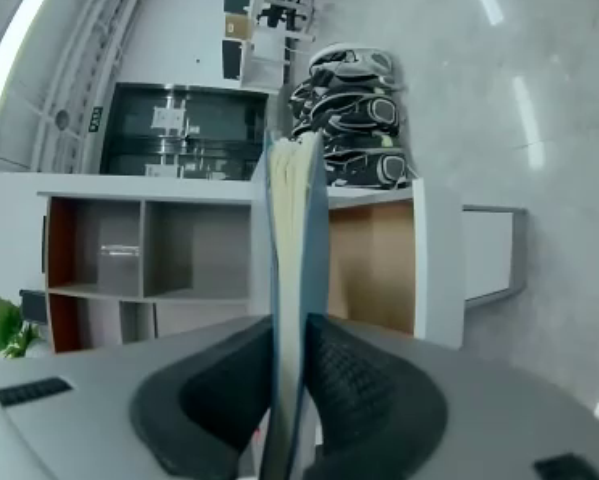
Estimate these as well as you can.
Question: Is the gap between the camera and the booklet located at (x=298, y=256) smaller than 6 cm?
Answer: nope

